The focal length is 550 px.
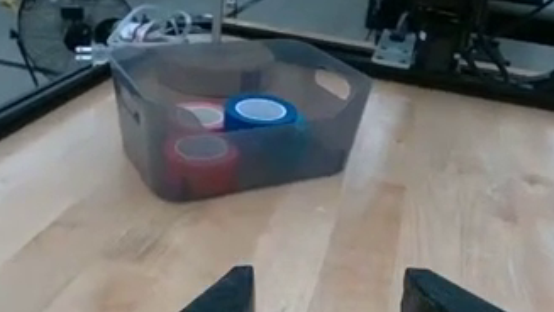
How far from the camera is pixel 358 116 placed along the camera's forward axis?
1.544ft

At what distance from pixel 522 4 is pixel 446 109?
0.440m

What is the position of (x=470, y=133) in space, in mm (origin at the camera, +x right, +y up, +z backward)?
(212, 24, -606)

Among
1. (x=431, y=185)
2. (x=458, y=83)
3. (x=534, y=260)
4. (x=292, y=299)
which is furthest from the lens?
(x=458, y=83)

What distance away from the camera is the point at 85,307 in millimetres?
309

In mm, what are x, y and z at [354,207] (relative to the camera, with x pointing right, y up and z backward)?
(62, -42, -440)

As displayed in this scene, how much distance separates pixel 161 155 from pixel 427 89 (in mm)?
431

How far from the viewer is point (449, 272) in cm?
37.5

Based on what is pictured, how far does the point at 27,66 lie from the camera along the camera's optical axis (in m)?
3.022

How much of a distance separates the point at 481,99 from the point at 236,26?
0.370 meters

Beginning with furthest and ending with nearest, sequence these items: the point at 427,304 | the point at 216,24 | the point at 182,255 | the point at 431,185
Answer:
the point at 216,24 > the point at 431,185 > the point at 182,255 > the point at 427,304

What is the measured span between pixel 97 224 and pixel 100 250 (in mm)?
29

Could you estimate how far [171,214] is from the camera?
15.93 inches

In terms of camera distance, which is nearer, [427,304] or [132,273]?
[427,304]

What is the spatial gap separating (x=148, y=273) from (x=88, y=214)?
0.081 meters

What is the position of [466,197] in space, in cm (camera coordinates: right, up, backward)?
(16.4, -3.6, -47.4)

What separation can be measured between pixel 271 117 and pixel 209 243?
0.417 ft

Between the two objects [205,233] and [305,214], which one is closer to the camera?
[205,233]

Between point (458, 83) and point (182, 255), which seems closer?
point (182, 255)

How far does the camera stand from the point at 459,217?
443mm

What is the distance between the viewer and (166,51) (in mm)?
552

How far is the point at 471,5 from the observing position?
685 millimetres

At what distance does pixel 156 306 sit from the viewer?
31.6cm
